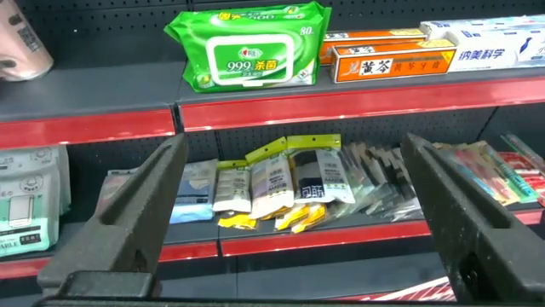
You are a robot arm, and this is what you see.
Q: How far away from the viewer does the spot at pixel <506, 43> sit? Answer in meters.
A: 0.419 metres
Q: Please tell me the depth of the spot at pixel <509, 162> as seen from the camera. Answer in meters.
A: 0.862 metres
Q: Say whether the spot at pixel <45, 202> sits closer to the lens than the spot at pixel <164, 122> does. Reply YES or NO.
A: NO
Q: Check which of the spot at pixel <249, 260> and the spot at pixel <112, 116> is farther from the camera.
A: The spot at pixel <249, 260>
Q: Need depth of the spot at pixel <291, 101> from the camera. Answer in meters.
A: 0.410 metres
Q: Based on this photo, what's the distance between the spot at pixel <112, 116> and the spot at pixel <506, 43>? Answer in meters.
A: 0.599 metres
